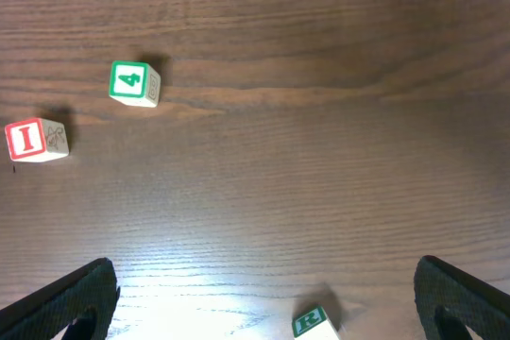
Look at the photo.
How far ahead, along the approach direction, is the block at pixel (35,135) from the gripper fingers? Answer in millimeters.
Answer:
The block at pixel (35,135): 161 mm.
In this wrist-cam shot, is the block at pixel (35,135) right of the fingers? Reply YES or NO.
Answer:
NO
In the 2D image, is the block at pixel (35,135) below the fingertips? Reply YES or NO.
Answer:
NO.
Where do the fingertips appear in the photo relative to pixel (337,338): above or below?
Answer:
In the photo, the fingertips are above pixel (337,338).
